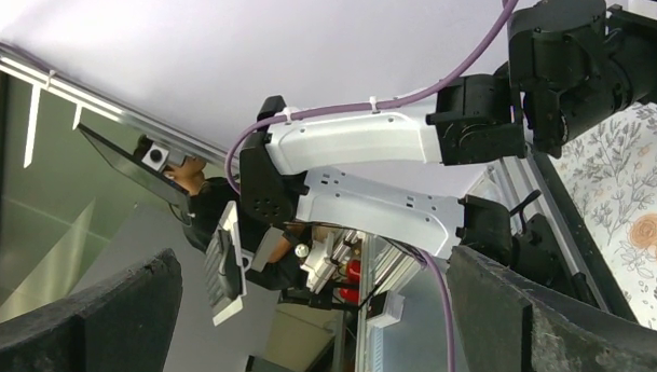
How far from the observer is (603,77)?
0.373m

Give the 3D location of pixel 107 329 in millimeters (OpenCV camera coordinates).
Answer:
(-46, 30, 95)

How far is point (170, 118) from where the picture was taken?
88.5cm

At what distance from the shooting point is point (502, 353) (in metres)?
0.105

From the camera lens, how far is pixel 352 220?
21.45 inches

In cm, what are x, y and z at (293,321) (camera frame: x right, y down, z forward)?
(-25.9, 101.0, 344.5)

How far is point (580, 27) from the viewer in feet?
1.114

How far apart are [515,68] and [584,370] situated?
0.350 metres

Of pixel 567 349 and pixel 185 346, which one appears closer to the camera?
pixel 567 349

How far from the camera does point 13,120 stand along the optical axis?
2.800m

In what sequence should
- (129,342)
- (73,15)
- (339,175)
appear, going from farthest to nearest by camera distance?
1. (73,15)
2. (339,175)
3. (129,342)

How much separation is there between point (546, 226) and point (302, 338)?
3020 mm

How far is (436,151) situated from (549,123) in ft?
0.323

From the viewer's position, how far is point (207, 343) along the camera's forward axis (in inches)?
92.41

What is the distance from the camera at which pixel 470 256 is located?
129 mm

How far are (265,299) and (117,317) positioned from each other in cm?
270.9

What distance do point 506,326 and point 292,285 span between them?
174.7cm

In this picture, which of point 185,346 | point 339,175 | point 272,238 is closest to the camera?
point 339,175

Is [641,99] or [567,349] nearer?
[567,349]

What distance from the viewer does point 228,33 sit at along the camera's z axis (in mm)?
782

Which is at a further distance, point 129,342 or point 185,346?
point 185,346

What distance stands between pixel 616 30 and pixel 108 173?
9.968 ft

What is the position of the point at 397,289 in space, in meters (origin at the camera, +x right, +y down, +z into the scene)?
(0.149, 0.224, 1.011)
